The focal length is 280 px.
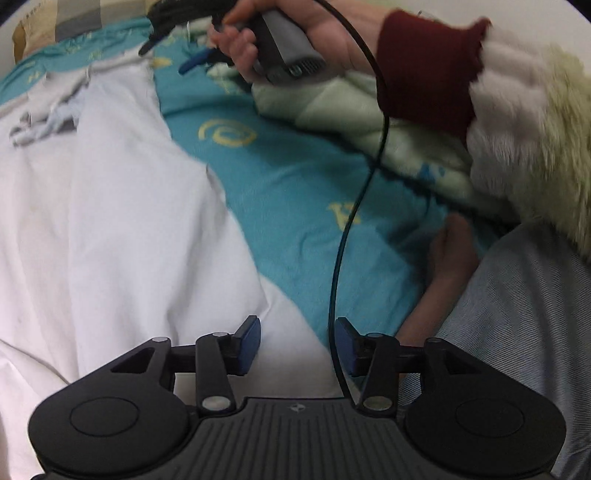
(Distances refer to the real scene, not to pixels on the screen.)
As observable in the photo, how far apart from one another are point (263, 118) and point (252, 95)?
0.245 feet

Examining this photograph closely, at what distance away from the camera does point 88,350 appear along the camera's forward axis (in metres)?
0.12

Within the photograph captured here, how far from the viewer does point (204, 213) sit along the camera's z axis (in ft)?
0.61

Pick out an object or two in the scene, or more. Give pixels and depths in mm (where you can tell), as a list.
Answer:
- teal bedsheet [296,192]: 254 mm
- black cable [351,221]
- white garment [111,222]: 165 mm
- pale green blanket [369,122]: 286 mm

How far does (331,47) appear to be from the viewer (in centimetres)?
15.2

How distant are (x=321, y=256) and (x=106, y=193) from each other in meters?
0.18

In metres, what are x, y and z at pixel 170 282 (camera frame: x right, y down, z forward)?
(-0.077, 0.015, 0.154)

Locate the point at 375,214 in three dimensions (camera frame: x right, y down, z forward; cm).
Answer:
(7.9, -4.4, 27.1)

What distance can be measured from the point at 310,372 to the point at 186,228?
0.12m

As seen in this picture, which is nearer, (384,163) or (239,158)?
(239,158)

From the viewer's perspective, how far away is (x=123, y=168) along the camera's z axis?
191 millimetres

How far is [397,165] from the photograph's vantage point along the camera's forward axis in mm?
305

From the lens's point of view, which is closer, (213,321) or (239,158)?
(213,321)

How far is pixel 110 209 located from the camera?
0.556ft

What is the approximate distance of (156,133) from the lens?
0.22 m

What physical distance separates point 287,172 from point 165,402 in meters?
0.24

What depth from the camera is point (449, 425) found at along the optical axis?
0.05m
